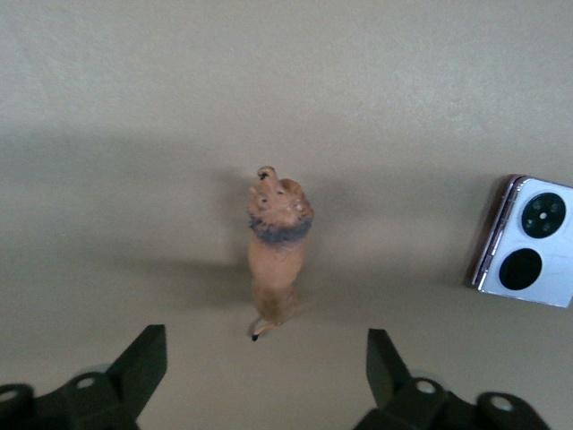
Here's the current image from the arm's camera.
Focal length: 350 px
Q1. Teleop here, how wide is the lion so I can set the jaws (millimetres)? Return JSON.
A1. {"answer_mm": 30}

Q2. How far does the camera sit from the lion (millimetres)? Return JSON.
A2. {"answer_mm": 183}

